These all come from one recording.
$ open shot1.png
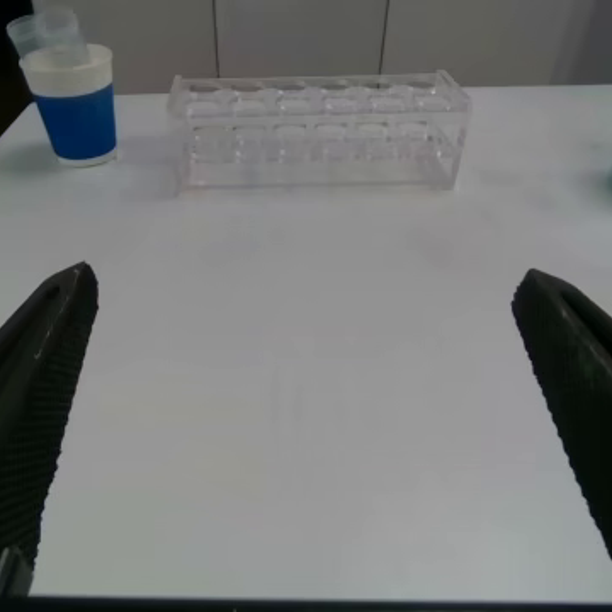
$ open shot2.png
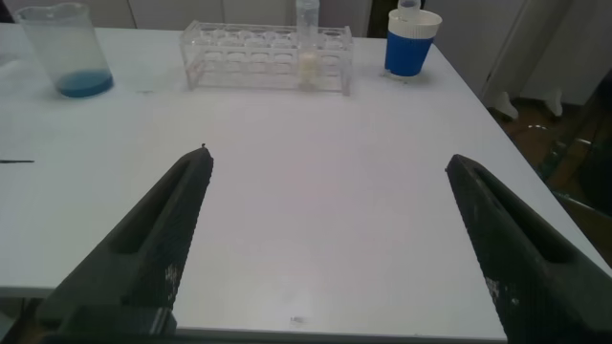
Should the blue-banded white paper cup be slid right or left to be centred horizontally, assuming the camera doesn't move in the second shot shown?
Left.
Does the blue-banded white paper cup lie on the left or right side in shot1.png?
Left.
